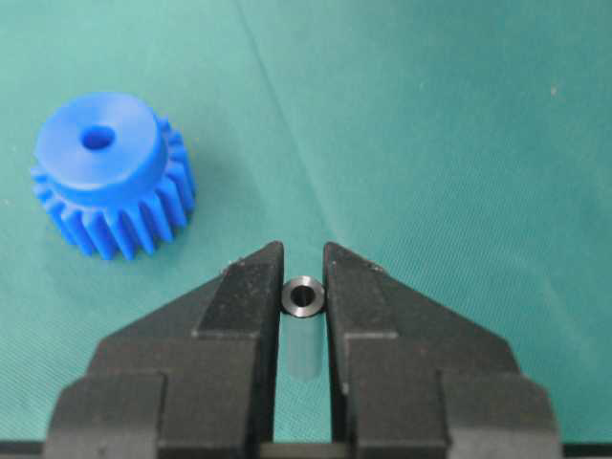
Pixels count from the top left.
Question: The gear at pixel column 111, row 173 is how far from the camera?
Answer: 9.5 inches

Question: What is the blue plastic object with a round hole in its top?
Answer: A gear

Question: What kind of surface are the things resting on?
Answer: They are on a flat, green surface.

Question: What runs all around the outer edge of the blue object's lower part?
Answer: Evenly spaced ridges

